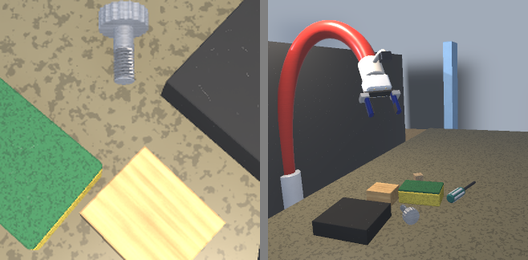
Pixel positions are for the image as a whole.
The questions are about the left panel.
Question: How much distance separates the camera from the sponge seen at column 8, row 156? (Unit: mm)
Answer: 338

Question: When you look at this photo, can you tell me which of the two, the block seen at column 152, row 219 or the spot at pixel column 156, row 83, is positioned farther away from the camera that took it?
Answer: spot at pixel column 156, row 83

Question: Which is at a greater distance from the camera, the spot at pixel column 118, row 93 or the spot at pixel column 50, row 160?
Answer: spot at pixel column 118, row 93

